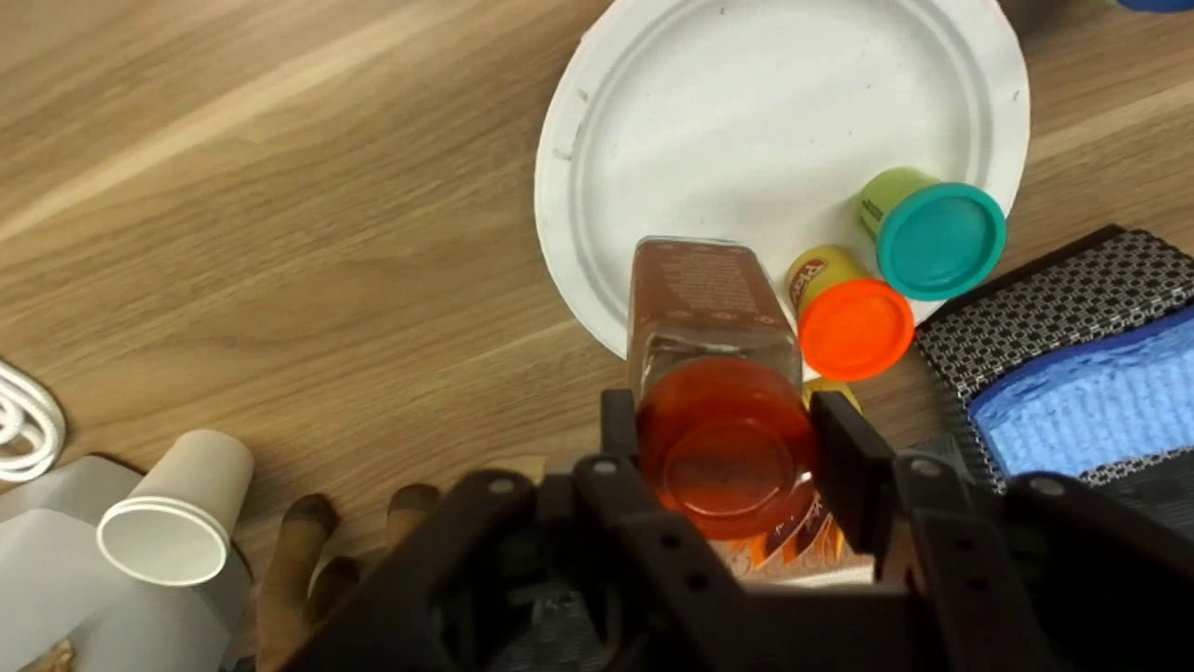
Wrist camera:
If we cropped this photo down to only its right half, would the orange lid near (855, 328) still be in it?
yes
Placing a thin print of this photo face down on a lightbox and looking down through the paper, which side would the teal-lidded pot near (935, 222) appear on: right or left?
left
Which vertical line of a 3x3 composition grid lies farther from the orange lid: right or left?
left
